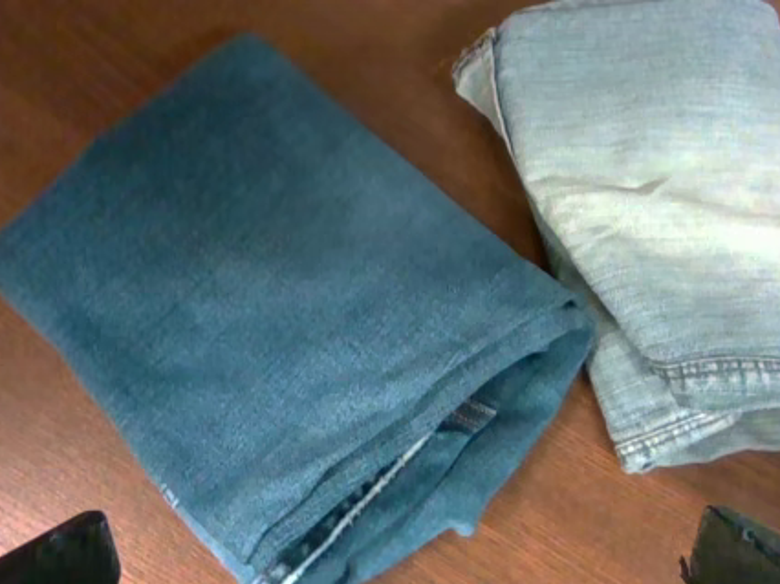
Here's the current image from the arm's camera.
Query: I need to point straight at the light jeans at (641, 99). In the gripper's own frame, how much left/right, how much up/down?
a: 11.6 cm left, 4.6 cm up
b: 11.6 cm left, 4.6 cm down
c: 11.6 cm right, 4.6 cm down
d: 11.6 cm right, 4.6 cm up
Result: d
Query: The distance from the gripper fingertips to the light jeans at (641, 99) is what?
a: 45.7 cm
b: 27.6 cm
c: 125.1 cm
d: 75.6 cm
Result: b
